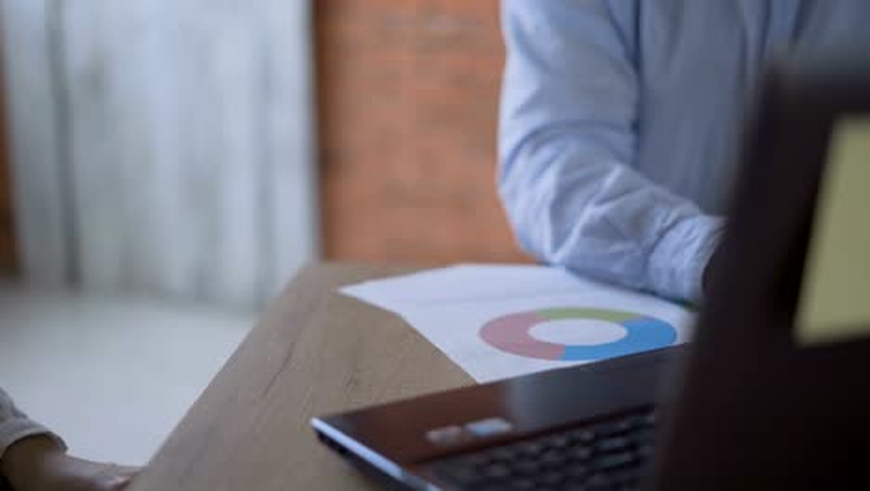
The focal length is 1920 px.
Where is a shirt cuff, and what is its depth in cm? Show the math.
Pixel: (685, 257)
Endpoints: (662, 294), (709, 216)
Apparent size = sqrt((709 - 662)^2 + (294 - 216)^2) = 91 px
Real size ≈ 6.8 cm
Distance = focal length * real size / apparent size = 1920 * 6.8 / 91 = 143.5 cm
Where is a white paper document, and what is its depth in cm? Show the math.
Pixel: (525, 317)
Endpoints: (342, 291), (688, 331)
Apparent size = sqrt((688 - 342)^2 + (331 - 291)^2) = 348 px
Real size ≈ 25.2 cm
Distance = focal length * real size / apparent size = 1920 * 25.2 / 348 = 139.0 cm
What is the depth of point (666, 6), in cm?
163.3
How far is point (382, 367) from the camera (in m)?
1.291
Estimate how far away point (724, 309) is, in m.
0.879
